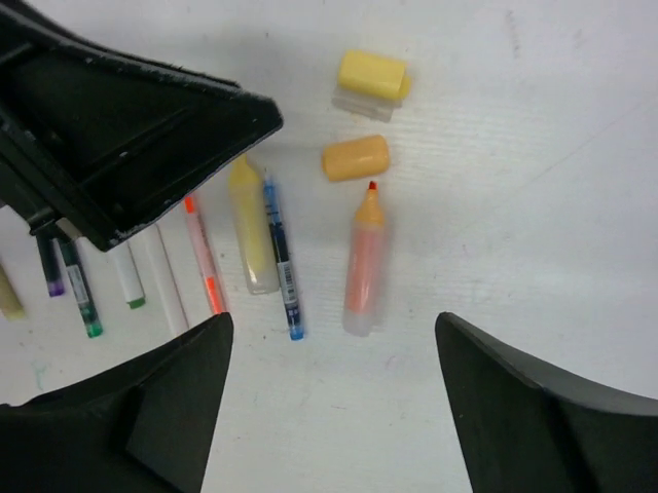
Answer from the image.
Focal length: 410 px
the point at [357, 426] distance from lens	30.5 centimetres.
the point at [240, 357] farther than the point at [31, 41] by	19.1 centimetres.
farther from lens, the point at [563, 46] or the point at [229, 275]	The point at [229, 275].
